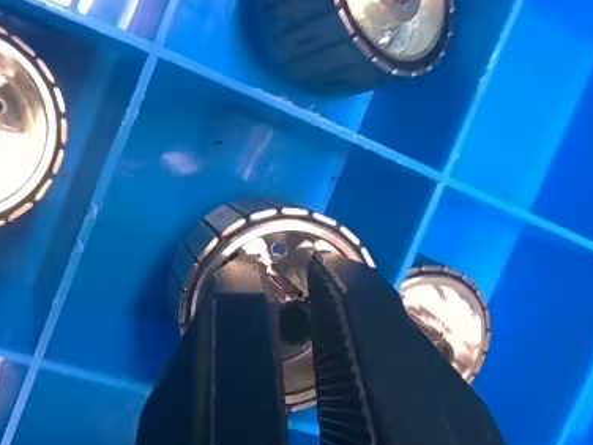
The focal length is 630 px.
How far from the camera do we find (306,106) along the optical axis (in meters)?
0.153

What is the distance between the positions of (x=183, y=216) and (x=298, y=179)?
3.0cm

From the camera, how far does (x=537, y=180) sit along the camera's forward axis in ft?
0.607

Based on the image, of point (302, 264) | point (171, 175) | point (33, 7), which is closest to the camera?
point (33, 7)

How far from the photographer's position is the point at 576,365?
0.534 ft

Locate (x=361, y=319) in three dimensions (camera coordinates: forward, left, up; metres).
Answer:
(0.079, -0.008, -0.012)

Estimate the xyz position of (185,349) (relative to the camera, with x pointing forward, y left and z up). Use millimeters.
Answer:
(77, 14, -16)

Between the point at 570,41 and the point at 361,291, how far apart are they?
127 mm

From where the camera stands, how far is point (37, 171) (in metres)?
0.112

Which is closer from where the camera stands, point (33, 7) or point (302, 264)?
point (33, 7)

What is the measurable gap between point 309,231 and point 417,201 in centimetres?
2.8

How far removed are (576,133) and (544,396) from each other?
7.1 centimetres

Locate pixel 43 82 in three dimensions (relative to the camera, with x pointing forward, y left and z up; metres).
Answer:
(0.109, 0.046, 0.026)

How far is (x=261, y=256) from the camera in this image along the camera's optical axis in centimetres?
11.3

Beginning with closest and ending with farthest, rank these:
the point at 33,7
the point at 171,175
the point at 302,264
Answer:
the point at 33,7 < the point at 302,264 < the point at 171,175

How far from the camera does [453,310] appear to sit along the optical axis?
0.150m

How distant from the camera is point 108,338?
12.8 centimetres

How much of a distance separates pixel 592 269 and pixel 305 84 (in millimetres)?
85

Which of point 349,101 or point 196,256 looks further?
point 349,101

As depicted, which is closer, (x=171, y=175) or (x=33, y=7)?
(x=33, y=7)

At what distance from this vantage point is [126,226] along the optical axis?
139 millimetres

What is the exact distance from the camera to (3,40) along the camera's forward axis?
0.104 meters

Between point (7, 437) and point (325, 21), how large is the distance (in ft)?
0.323
